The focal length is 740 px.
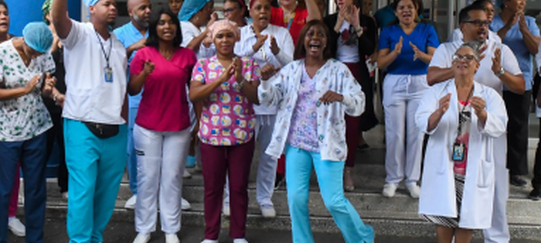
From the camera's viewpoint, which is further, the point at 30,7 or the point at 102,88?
the point at 30,7

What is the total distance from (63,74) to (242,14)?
1.64 m

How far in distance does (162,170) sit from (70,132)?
828 mm

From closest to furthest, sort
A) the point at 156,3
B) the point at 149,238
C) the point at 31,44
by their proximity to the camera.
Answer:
the point at 31,44 < the point at 149,238 < the point at 156,3

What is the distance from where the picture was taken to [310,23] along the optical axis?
505 cm

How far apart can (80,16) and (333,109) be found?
123 inches

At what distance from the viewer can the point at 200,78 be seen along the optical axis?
5.11 m

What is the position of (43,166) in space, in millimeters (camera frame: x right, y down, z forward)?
(-1585, 316, 5043)

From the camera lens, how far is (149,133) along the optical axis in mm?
5306

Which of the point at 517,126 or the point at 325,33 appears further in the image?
the point at 517,126

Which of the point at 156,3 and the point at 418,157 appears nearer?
the point at 418,157

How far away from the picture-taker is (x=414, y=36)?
617 centimetres

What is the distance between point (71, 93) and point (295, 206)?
67.2 inches

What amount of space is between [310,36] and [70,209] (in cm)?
202

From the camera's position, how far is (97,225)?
5.21 metres

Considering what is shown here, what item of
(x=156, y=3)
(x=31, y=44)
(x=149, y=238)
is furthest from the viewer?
(x=156, y=3)

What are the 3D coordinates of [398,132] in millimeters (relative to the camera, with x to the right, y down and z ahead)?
(1049, 82, 6278)

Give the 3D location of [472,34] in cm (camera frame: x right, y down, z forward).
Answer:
(145, -64, 551)

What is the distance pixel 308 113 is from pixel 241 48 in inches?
50.0

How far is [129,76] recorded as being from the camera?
523 cm

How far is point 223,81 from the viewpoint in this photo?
5012mm

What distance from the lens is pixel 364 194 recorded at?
6.37 m

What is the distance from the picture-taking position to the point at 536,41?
663 centimetres
